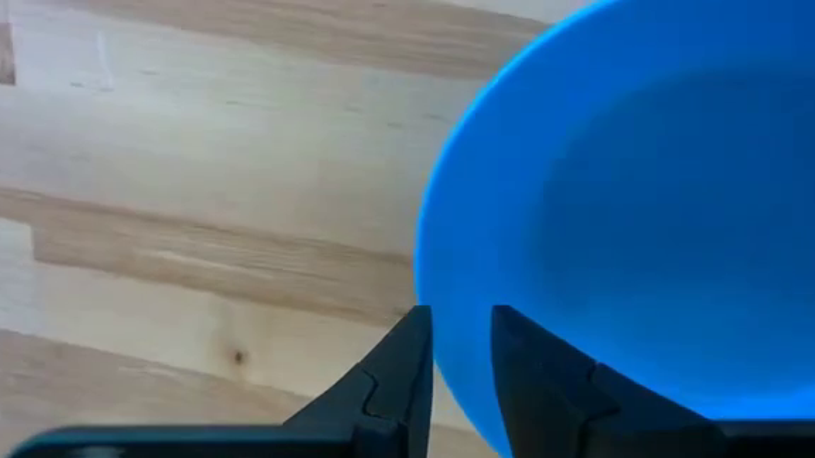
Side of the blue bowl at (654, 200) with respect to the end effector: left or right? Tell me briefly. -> Looks like right.
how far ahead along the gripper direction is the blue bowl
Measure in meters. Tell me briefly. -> 0.031 m from the fingertips.
